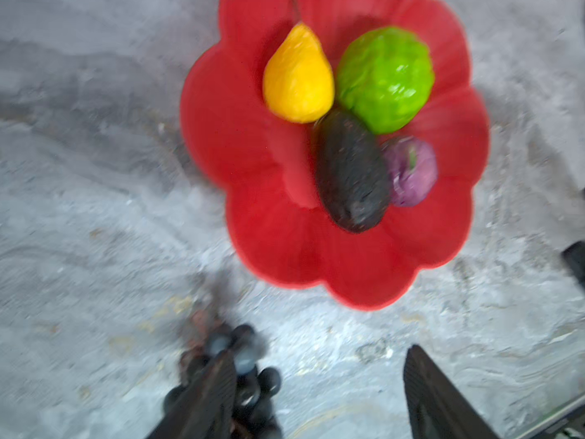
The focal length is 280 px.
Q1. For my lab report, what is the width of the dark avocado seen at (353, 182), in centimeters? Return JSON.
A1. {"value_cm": 5.4}

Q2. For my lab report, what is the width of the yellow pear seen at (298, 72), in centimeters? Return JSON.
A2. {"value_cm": 5.2}

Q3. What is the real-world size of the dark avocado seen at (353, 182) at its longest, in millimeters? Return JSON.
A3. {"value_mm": 90}

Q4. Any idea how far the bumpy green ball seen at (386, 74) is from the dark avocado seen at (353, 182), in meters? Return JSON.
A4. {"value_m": 0.075}

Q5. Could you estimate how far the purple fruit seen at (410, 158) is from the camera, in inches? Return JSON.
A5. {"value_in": 8.6}

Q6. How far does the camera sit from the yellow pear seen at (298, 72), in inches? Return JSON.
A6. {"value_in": 7.5}

